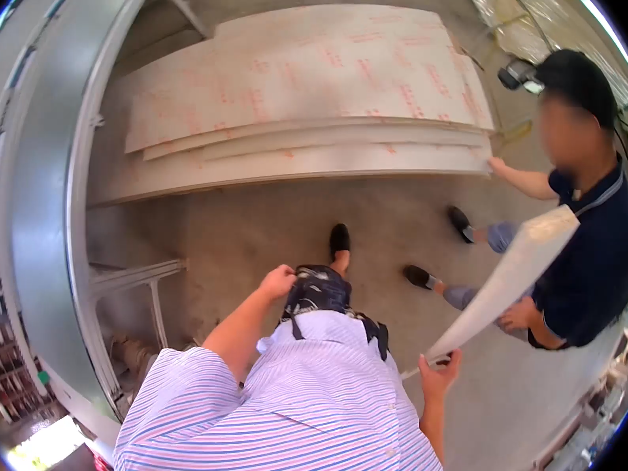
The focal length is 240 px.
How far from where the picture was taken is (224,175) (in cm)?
95.6

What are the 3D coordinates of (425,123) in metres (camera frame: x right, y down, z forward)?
(0.444, -0.437, 0.813)

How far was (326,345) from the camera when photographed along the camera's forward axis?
0.424m

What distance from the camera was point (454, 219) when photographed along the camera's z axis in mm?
1196

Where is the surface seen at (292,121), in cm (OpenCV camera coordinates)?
(-7.9, -42.9, 83.8)

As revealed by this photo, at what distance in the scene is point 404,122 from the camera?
2.670ft

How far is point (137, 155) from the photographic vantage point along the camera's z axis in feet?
3.007

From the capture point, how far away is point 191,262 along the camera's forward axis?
1.355 metres

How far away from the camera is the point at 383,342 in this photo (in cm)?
56.7

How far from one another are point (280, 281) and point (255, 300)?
0.317 ft

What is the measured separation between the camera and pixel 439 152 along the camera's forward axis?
0.864m

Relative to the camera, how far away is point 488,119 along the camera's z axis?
31.20 inches

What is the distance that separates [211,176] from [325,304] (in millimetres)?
734

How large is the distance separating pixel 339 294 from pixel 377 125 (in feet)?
2.028

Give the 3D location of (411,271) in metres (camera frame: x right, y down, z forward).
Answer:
(0.542, 0.199, 1.257)

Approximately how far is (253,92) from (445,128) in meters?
0.792

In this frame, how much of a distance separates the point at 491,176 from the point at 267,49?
3.882 ft

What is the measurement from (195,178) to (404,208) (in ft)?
3.298
